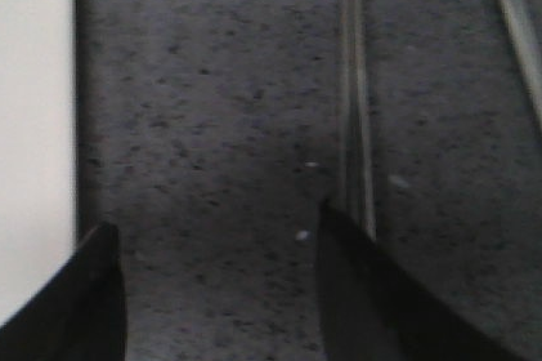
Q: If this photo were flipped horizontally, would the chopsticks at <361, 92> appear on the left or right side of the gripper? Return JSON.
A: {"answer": "left"}
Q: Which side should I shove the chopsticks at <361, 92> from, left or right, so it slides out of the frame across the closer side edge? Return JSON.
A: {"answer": "left"}
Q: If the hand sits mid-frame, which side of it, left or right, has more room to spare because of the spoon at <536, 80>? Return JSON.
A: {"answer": "left"}
